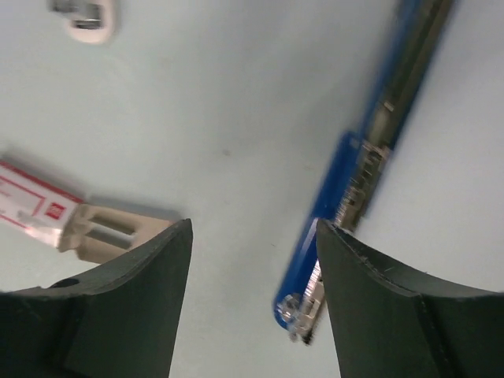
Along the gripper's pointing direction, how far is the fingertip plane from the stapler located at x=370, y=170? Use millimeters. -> 44 mm
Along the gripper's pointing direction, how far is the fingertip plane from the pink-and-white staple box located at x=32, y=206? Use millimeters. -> 44 mm
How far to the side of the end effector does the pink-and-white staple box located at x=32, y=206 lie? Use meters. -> Left 0.154 m
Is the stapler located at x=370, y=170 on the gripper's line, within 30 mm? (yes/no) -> No
